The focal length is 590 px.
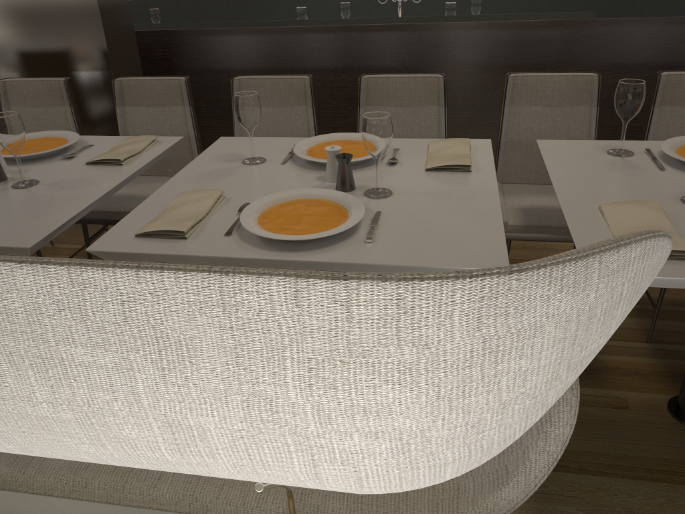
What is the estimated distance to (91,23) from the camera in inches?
120

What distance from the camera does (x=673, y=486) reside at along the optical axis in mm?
1659

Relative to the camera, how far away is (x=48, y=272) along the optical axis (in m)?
0.68

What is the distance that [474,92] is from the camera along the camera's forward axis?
3.44m

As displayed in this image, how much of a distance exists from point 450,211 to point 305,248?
0.41 m

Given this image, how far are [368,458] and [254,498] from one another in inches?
21.6

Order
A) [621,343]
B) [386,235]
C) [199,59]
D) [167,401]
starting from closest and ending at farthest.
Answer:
[167,401], [386,235], [621,343], [199,59]

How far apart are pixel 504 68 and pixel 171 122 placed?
1.87 m

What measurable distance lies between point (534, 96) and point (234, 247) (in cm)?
151

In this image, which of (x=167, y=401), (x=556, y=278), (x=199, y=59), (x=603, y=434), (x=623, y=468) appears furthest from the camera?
(x=199, y=59)

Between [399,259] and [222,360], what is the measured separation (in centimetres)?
71

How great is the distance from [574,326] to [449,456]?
22 cm

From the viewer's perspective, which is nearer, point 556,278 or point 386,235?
point 556,278

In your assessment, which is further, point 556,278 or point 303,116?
point 303,116

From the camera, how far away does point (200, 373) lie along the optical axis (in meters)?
0.70

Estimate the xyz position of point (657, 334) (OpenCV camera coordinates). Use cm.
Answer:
(121, 40, 228)

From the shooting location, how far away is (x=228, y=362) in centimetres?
68

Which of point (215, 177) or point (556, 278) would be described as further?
point (215, 177)

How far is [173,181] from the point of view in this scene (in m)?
1.86

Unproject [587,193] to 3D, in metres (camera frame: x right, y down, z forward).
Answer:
(0.67, -0.11, 1.62)

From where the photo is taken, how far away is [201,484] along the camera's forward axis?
1.20 metres

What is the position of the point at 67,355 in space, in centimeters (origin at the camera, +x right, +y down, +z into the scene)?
(-34, 15, 72)

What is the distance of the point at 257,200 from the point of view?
1602 mm
